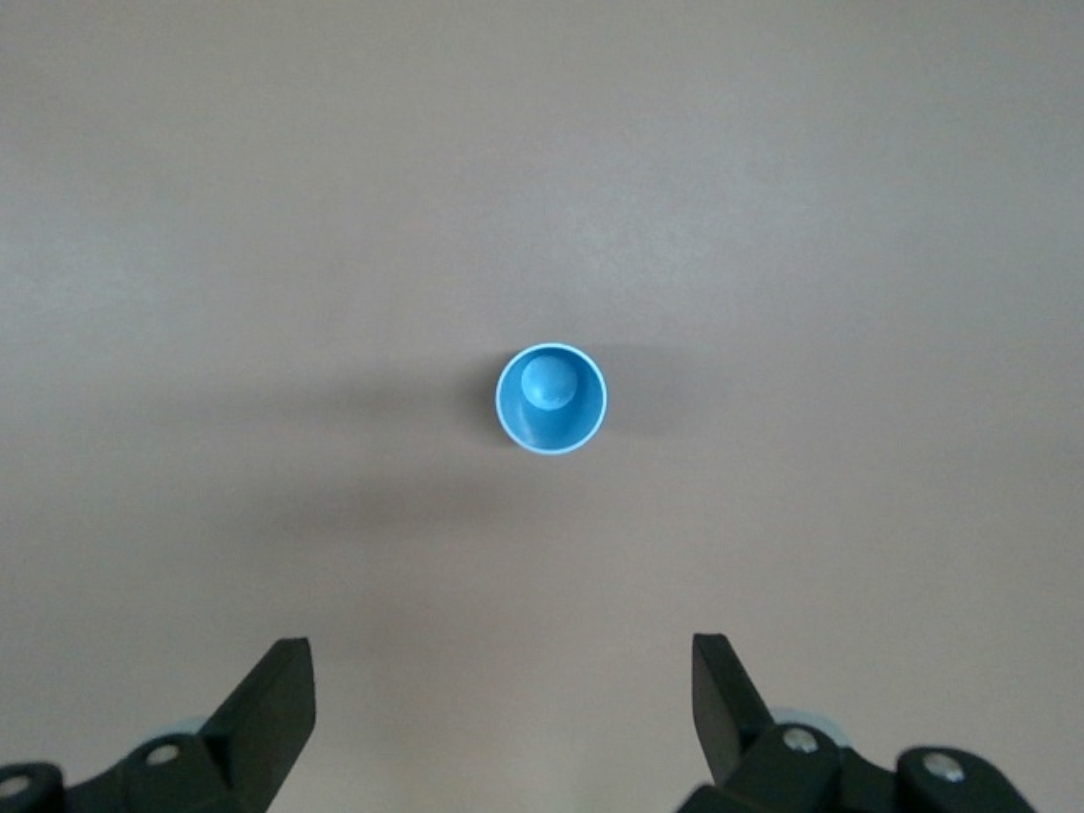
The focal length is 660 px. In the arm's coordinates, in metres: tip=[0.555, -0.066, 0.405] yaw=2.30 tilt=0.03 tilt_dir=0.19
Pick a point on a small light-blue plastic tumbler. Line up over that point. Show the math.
Small light-blue plastic tumbler: at (551, 388)
Where the gripper would land: (536, 412)
Error right in the image ≈ 0.012 m
Error up in the image ≈ 0.020 m
Image right, in the arm's axes = (cos(yaw), sin(yaw)) = (cos(2.30), sin(2.30)) = (-0.666, 0.746)
Image up, in the arm's axes = (-sin(yaw), cos(yaw)) = (-0.746, -0.666)
Move = error right × image right + error up × image up = 0.012 × (-0.666, 0.746) + 0.020 × (-0.746, -0.666) = (-0.023, -0.004) m
New position = tip + move = (0.555, -0.066) + (-0.023, -0.004) = (0.532, -0.070) m
Length of the move = √((-0.023)² + (-0.004)²) = 0.023 m
Lined up to begin with (within 0.02 m)? 0.023 ≥ 0.02, so no
